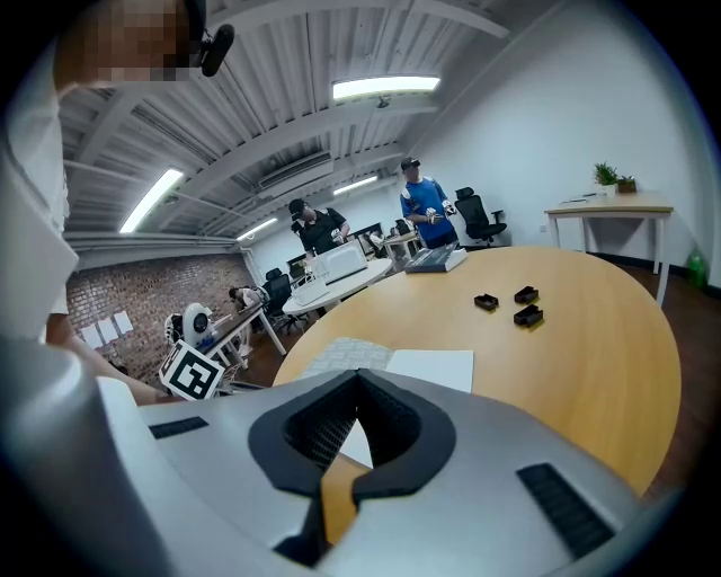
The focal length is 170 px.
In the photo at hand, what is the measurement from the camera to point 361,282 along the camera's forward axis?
106.8cm

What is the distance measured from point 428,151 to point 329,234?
3.074 m

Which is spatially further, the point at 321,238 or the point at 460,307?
the point at 321,238

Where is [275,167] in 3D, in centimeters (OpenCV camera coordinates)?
(-155.4, -224.0, 266.5)

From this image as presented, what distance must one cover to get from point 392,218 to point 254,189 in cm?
392.3

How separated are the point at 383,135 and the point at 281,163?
88.81 inches

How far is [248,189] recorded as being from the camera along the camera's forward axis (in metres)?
2.886

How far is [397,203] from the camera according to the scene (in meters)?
4.984

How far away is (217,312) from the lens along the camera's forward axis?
125.99 inches

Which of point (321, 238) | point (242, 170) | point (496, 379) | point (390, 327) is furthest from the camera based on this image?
point (242, 170)

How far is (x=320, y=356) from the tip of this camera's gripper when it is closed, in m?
0.346

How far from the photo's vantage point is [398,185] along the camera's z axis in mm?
4719

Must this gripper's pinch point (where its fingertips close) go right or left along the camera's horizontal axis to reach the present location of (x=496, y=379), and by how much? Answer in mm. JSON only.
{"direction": "right", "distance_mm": 203}

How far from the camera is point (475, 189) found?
7.700ft

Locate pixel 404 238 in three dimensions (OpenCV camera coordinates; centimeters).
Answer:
(83.2, -82.4, 286.2)

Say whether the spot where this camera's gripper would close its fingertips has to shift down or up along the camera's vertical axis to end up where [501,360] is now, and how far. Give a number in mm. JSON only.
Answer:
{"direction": "down", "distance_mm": 62}

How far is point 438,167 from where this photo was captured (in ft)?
9.402

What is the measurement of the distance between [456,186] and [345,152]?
97.00 inches

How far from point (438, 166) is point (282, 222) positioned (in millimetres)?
4145

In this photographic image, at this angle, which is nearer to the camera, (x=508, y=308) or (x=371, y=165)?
(x=508, y=308)

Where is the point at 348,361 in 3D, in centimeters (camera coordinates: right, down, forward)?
(-2.0, 17.0, 36.2)

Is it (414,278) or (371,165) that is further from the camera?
(371,165)

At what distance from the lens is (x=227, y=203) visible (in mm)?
2886

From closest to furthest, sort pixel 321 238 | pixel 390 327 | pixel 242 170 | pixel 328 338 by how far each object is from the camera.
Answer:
pixel 390 327 → pixel 328 338 → pixel 321 238 → pixel 242 170

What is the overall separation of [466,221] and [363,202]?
3.314 meters

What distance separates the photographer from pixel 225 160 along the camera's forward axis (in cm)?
170.2

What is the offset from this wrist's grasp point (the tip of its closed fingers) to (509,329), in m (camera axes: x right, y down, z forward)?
(0.286, 0.028, 0.138)
